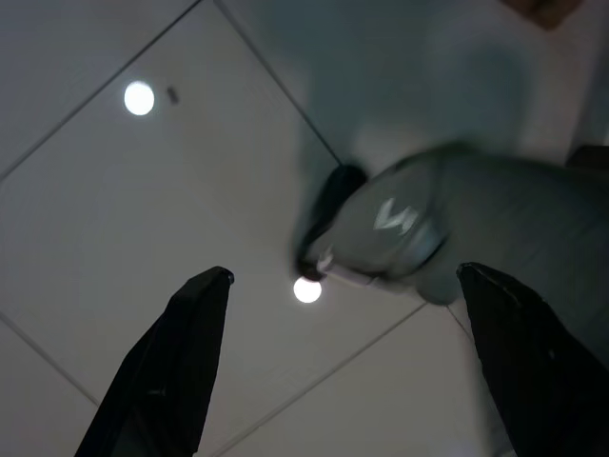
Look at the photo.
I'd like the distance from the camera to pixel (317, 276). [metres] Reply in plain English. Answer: Pixel (317, 276) is at a depth of 0.624 m.
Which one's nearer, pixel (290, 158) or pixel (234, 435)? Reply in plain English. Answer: Of the two, pixel (290, 158) and pixel (234, 435), the one nearest the camera is pixel (290, 158).
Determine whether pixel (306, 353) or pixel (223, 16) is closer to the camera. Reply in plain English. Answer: Of pixel (306, 353) and pixel (223, 16), the one in front from the camera's view is pixel (223, 16).
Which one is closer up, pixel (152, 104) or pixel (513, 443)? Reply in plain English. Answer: Of pixel (152, 104) and pixel (513, 443), the shallower in depth is pixel (513, 443).
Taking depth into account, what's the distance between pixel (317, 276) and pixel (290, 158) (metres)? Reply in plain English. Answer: Pixel (317, 276) and pixel (290, 158) are 0.191 m apart.
